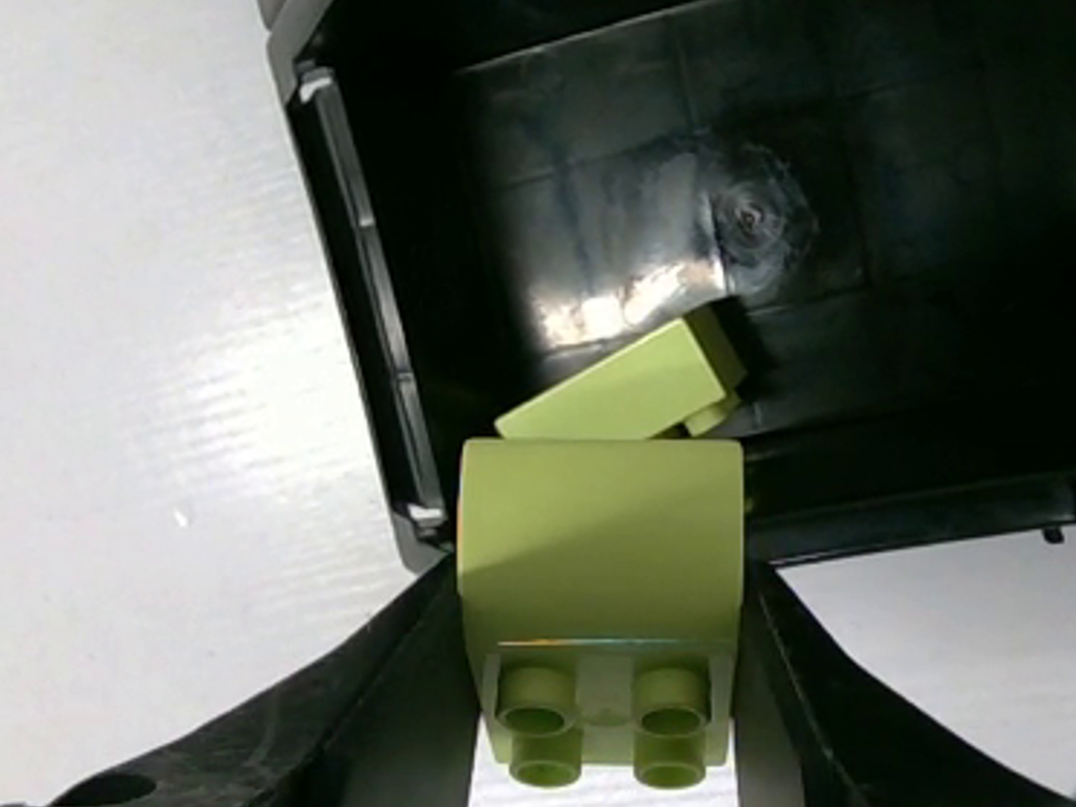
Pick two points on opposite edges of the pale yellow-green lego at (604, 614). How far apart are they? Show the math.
Real size ≈ 3.0 cm
Edge pixels: (464, 614), (739, 614)
Size in pixels = 739 - 464 = 275 px
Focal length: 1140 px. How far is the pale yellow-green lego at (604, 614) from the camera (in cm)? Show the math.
Distance = focal length * real size / size in pixels = 1140 * 3.0 / 275 = 12.4 cm
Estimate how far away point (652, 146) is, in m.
0.257
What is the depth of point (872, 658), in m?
0.271
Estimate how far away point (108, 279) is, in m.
0.297
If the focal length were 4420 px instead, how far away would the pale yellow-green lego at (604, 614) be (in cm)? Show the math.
Distance = focal length * real size / size in pixels = 4420 * 3.0 / 275 = 48.2 cm
